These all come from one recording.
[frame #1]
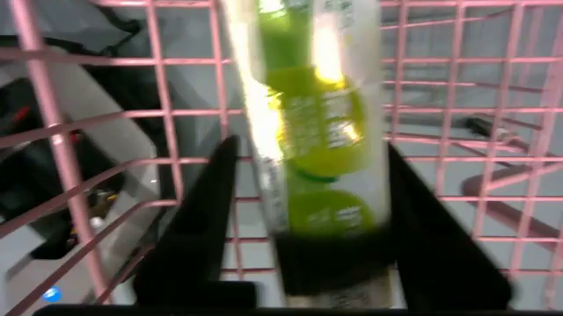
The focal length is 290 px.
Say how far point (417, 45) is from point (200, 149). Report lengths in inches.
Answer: 22.3
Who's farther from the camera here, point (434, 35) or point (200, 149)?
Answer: point (200, 149)
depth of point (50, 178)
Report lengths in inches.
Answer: 22.9
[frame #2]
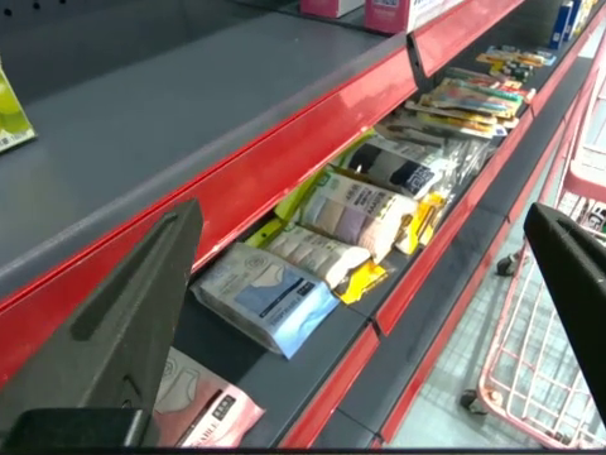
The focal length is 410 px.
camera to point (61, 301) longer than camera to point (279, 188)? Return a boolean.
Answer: false
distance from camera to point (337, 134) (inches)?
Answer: 10.6
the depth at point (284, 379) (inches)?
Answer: 21.1
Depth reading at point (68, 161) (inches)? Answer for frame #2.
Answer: 8.2
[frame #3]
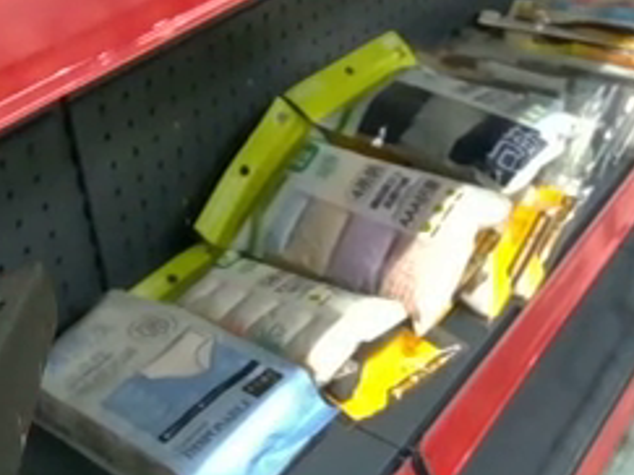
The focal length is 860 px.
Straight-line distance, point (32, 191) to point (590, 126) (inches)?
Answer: 17.6
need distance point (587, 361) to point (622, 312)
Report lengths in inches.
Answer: 4.5
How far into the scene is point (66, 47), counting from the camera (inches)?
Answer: 7.1
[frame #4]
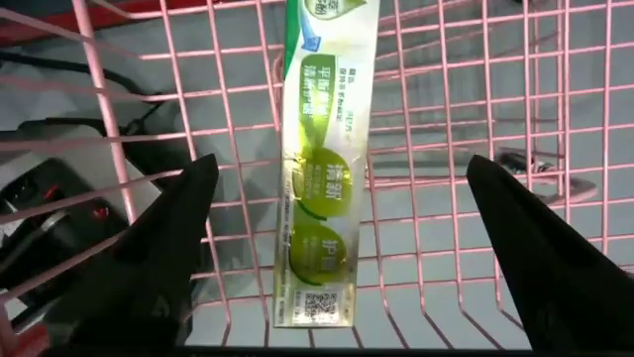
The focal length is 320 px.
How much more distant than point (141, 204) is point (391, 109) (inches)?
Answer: 3.8
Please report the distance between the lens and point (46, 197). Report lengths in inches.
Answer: 24.5
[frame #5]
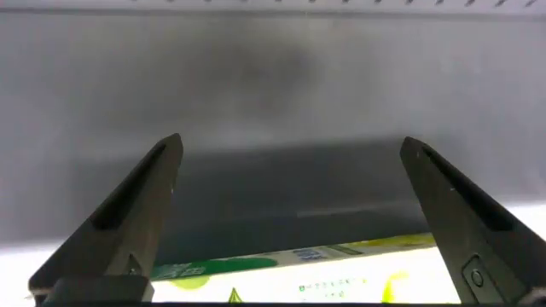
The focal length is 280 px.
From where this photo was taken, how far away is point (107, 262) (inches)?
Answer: 2.7
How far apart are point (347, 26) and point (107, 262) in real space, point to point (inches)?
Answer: 10.0
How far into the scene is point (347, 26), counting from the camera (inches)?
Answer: 9.7
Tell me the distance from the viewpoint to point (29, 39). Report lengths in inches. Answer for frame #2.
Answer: 14.7
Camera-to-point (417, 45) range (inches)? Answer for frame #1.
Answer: 24.5
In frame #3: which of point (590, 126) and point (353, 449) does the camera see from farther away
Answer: point (590, 126)
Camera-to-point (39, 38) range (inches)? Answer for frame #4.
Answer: 30.2
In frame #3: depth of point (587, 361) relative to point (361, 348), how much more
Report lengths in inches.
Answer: 18.8
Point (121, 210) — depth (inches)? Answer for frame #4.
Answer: 23.6
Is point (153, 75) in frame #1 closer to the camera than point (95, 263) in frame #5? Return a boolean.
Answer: false
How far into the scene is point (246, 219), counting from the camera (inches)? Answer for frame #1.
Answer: 30.2
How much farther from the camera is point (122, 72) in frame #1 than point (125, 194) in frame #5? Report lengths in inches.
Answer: 21.1
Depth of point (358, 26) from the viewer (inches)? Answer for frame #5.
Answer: 9.7
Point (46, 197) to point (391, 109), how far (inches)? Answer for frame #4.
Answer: 28.4
